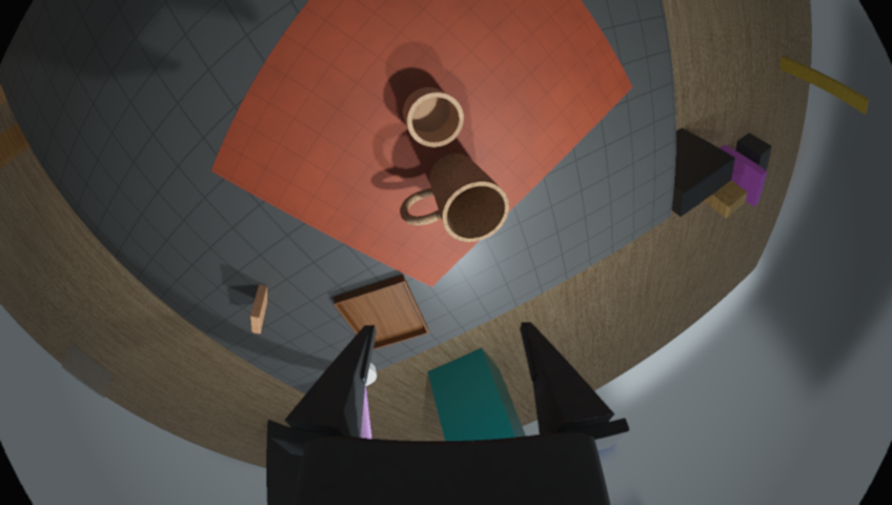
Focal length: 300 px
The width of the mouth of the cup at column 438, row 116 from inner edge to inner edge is 1.9 inches.
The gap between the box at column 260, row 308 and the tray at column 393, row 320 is 4.3 inches.
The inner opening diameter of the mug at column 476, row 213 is 2.5 inches.
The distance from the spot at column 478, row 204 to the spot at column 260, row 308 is 13.1 inches.
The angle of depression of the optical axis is 49 degrees.
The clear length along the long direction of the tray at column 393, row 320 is 5.5 inches.
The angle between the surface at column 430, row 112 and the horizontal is 0 degrees.
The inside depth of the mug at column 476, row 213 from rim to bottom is 3.5 inches.
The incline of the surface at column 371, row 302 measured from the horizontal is 0 degrees.
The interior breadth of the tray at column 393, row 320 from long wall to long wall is 4.4 inches.
